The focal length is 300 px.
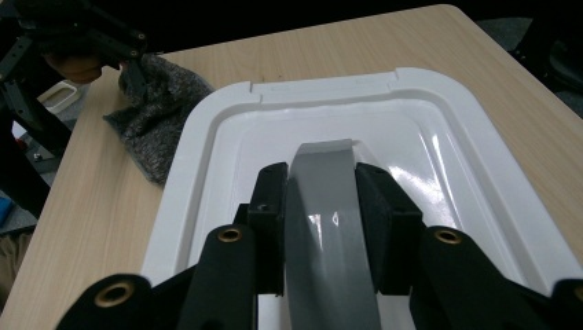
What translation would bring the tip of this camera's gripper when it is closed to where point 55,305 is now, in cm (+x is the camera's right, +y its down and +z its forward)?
(-21.5, 11.7, 14.7)

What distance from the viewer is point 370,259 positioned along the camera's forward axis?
0.079 metres

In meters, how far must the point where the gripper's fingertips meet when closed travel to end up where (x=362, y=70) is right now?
0.346

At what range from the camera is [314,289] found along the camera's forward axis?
0.243ft

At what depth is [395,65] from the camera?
417mm

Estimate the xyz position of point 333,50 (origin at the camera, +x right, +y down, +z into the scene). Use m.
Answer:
(0.063, -0.173, 0.451)

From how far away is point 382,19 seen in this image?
49.1 centimetres

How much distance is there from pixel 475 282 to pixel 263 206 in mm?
46

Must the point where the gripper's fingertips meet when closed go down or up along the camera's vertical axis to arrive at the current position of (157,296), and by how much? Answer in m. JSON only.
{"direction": "down", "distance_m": 0.020}

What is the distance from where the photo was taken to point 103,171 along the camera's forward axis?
0.348 m

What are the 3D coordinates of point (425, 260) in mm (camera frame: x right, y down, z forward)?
(28, 20, 61)

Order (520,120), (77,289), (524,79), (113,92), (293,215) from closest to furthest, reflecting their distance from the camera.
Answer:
(293,215), (77,289), (520,120), (524,79), (113,92)

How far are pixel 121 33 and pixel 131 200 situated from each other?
174 millimetres

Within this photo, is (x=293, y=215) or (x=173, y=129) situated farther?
(x=173, y=129)

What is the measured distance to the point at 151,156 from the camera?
0.317 metres

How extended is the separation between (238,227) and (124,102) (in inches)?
16.97

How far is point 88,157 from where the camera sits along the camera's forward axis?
365 millimetres

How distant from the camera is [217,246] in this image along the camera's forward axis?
63 millimetres

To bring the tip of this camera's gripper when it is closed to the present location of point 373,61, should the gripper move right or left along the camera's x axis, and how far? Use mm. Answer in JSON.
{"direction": "right", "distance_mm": 108}

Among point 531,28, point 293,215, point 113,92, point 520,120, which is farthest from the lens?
point 531,28

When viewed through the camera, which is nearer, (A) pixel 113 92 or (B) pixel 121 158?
(B) pixel 121 158

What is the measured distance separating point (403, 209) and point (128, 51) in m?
0.330

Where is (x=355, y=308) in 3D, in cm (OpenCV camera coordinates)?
(1.5, 3.4, 7.0)

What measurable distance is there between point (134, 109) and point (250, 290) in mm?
415

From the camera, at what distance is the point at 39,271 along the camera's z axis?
280 millimetres

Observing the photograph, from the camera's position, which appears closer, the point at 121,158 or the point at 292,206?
the point at 292,206

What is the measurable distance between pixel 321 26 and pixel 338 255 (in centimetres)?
49.1
